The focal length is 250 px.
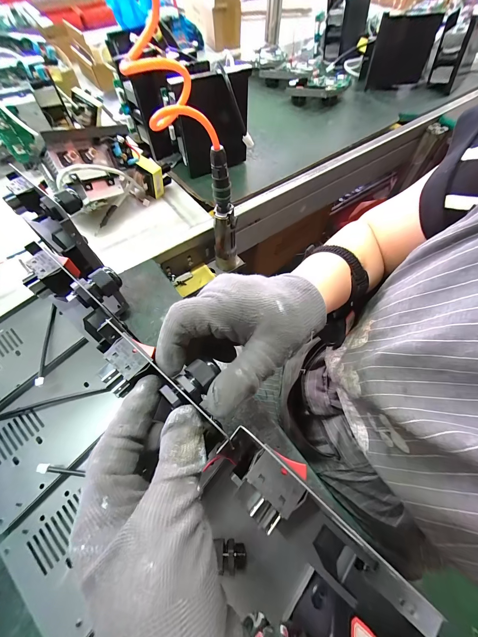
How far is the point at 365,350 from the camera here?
0.238m

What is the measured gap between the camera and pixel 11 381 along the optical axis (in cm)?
30.6

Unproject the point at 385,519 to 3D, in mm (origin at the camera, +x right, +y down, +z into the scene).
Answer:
(179, 245, 306)

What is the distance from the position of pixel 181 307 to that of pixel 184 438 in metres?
0.075

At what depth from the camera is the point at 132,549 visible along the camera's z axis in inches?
4.38

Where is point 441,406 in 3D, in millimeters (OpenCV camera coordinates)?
(147, 64, 183)

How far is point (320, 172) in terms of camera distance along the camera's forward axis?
542 millimetres

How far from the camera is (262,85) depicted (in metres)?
0.727

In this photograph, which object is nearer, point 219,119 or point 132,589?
point 132,589

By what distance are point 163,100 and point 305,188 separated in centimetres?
33.0

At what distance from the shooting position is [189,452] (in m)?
0.135

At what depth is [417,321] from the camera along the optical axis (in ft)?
0.679

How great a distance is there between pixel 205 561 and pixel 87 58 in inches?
50.38

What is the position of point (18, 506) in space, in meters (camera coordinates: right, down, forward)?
(-0.215, 0.184, 0.246)

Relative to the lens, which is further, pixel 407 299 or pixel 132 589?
pixel 407 299

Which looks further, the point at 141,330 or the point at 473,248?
the point at 141,330

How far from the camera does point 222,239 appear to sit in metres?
0.429

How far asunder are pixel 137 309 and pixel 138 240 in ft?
0.537

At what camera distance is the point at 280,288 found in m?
0.197

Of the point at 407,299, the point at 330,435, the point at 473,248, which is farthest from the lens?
the point at 330,435

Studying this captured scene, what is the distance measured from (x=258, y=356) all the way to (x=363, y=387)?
0.113 metres

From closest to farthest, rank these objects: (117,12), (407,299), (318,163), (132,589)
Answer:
(132,589) → (407,299) → (318,163) → (117,12)

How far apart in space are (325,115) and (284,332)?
0.753 m
